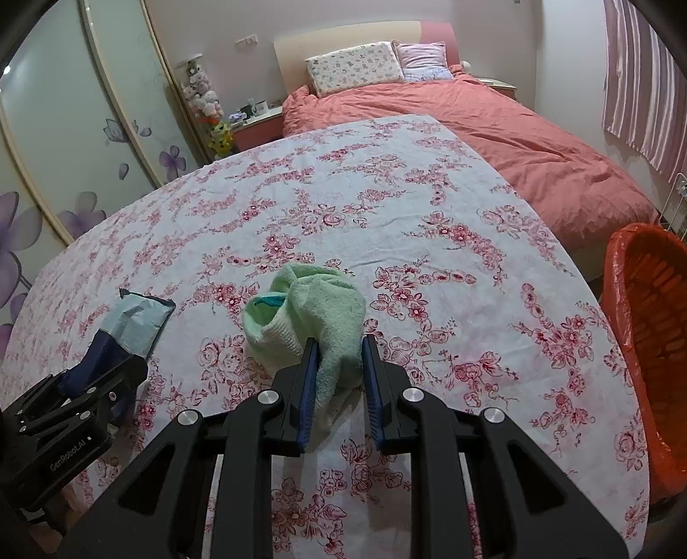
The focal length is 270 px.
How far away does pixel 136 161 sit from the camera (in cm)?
111.6

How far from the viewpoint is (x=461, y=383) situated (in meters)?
0.110

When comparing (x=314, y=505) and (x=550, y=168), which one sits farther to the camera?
(x=550, y=168)

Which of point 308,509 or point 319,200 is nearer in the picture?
point 308,509

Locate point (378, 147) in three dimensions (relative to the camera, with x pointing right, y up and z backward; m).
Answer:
(0.039, 0.150, -0.276)

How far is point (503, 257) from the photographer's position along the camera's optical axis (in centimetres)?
14.9

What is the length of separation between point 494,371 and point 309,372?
0.287ft

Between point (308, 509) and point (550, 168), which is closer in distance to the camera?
point (308, 509)

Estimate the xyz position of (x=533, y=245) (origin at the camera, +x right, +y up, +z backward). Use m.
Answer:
(0.132, 0.023, -0.150)

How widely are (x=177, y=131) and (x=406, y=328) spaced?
89.66 inches

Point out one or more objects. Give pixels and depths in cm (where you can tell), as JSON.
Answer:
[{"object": "floral cloth", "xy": [430, 180], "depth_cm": 21.5}, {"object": "orange bin", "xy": [646, 327]}, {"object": "green cloth", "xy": [325, 310], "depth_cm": 11.9}]

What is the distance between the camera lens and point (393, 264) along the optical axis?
164mm

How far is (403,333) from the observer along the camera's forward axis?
0.133 meters

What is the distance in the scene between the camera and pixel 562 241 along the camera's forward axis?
0.481 m

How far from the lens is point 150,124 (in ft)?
3.954

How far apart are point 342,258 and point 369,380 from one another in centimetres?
9.7

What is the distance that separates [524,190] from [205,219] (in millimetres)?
707

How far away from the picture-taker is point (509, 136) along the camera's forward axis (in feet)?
2.648
